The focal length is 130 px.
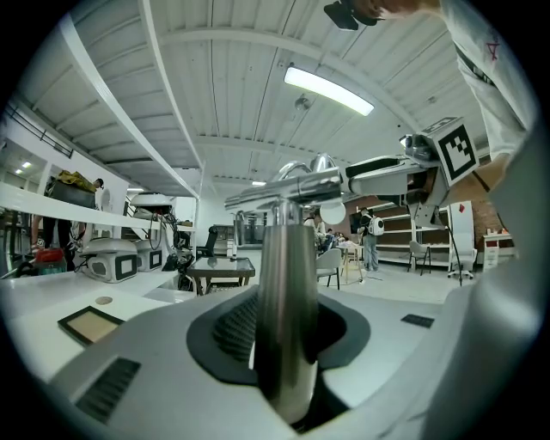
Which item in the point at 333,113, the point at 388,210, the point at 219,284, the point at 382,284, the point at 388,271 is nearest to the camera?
the point at 219,284

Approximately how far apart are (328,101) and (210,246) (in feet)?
11.101

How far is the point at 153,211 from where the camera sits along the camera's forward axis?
2.306ft

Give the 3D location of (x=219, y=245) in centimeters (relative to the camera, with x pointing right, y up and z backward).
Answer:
(-204.1, -105.1, -464.3)

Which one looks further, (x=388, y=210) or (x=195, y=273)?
(x=388, y=210)

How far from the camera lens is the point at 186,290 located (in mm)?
1515

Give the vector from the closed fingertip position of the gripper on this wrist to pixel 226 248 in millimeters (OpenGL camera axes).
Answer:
(-1800, -1135, -4595)

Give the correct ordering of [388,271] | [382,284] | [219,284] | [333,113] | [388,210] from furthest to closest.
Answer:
[388,210], [388,271], [382,284], [333,113], [219,284]

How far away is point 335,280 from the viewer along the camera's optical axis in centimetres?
231.3

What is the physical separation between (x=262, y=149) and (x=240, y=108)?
35.94 inches

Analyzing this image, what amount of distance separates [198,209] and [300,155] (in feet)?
7.516

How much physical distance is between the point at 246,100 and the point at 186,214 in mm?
4179

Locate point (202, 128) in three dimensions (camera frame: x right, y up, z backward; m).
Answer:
(-1.312, 1.651, -1.939)

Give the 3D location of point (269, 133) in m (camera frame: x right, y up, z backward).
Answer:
(-0.077, 1.597, -2.207)

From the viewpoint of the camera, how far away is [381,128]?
5.489 feet

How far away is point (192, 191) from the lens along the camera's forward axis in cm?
128.0

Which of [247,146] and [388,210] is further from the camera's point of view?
[388,210]

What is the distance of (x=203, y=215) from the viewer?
4.511 meters

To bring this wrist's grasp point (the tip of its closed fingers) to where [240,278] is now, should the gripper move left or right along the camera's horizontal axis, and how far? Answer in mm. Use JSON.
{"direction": "left", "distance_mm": 407}

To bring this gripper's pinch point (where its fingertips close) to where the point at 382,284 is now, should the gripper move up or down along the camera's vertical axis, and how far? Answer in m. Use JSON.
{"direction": "down", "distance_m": 1.227}

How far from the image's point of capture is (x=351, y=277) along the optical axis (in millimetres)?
2487

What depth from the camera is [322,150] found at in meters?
2.659

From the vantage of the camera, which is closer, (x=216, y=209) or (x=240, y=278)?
(x=240, y=278)

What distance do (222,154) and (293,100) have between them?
2.036m

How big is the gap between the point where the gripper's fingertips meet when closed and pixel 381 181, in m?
0.165

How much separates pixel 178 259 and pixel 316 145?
3.030 m

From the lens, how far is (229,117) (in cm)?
177.5
